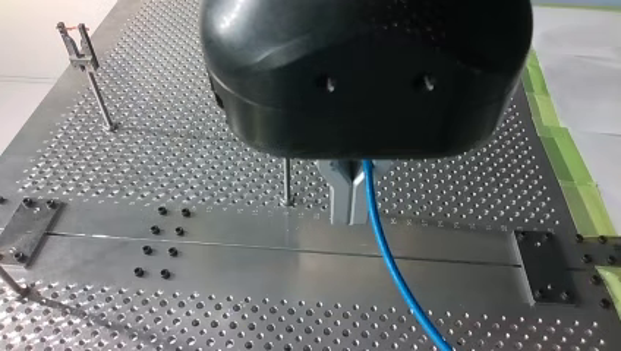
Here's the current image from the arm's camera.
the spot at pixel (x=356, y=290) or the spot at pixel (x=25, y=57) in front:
the spot at pixel (x=356, y=290)
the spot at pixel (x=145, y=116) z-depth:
2.3ft
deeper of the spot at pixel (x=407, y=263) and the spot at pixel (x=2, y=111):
the spot at pixel (x=2, y=111)
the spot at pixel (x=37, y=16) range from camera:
5.3ft
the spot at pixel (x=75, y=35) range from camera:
5.2ft
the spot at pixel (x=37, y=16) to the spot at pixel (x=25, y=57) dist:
0.7ft
